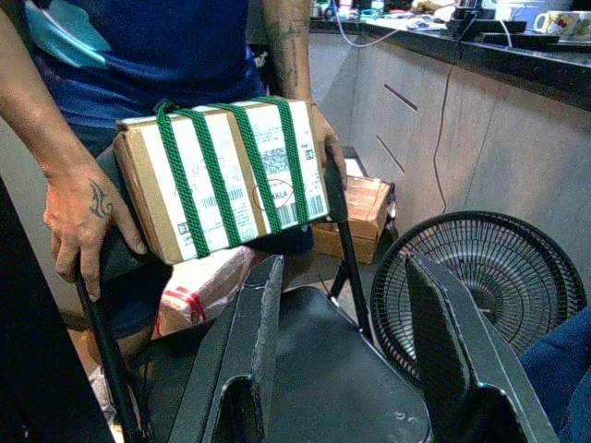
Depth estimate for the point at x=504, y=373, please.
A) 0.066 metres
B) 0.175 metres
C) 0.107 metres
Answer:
A) 0.066 metres
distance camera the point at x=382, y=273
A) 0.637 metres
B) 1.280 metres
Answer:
A) 0.637 metres
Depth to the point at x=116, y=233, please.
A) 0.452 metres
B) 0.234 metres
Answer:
A) 0.452 metres
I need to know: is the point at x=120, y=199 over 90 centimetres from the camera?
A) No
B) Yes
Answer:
A) No
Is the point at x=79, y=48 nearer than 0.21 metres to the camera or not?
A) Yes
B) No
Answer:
B) No
